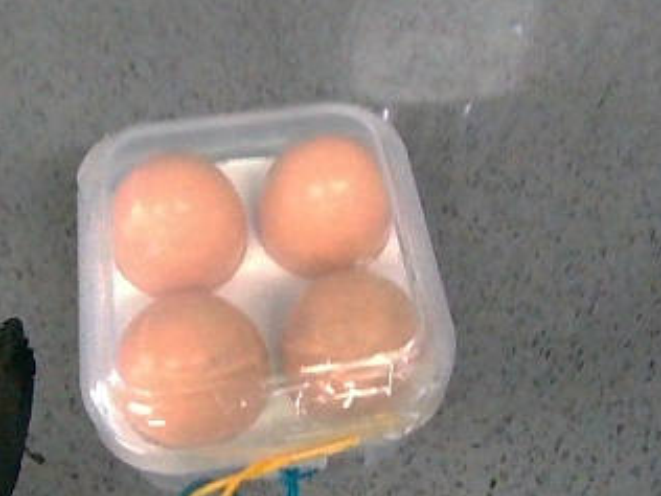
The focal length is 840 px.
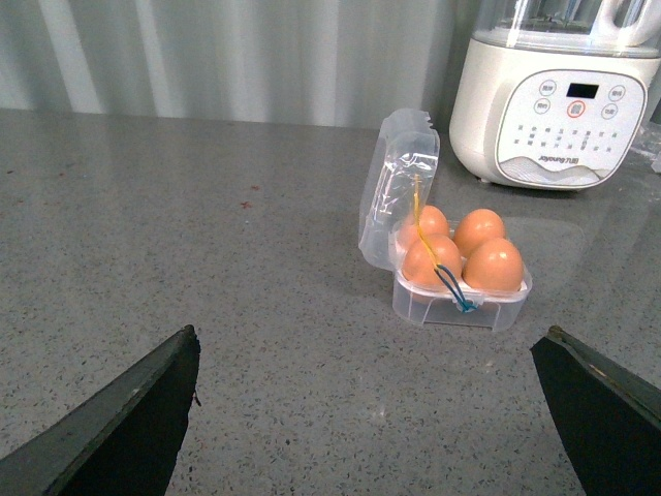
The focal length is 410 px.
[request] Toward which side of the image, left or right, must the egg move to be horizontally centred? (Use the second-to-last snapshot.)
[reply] right
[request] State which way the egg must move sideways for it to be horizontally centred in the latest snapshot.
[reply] left
